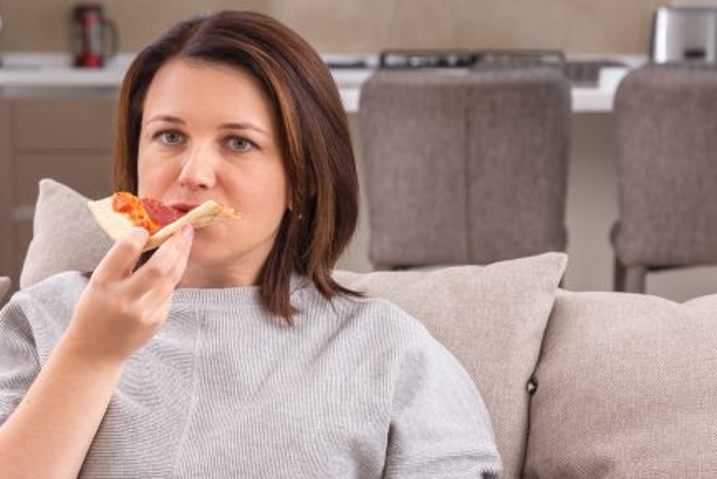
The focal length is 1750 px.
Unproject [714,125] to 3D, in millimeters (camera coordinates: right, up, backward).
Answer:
(782, 251, -3858)

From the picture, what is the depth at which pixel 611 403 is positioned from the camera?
159 cm

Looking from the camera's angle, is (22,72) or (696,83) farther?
(22,72)

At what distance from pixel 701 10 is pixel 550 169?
1.67m

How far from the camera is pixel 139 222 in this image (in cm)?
144

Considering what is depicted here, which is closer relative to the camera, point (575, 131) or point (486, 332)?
point (486, 332)

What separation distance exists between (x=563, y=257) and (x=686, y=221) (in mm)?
2232

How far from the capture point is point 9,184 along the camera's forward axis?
17.2 feet

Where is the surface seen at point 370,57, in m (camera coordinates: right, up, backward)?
(0.04, 0.59, -5.74)

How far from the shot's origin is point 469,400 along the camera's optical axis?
1.56 m

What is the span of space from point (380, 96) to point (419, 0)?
198 cm

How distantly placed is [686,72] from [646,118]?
0.13 metres

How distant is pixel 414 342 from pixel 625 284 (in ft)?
8.86

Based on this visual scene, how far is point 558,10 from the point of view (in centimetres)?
572

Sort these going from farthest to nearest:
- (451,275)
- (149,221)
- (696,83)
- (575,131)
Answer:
(575,131) > (696,83) > (451,275) > (149,221)

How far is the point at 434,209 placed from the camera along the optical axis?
12.8 ft

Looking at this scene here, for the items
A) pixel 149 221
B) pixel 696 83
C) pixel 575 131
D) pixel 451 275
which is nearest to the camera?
pixel 149 221

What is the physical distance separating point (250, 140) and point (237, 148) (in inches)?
0.6

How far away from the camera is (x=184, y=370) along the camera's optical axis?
151cm

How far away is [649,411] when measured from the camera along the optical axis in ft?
5.14

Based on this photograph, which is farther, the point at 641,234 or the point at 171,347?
the point at 641,234

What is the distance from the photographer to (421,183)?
389 centimetres

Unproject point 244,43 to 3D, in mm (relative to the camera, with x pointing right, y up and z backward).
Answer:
(-99, 169, -1525)
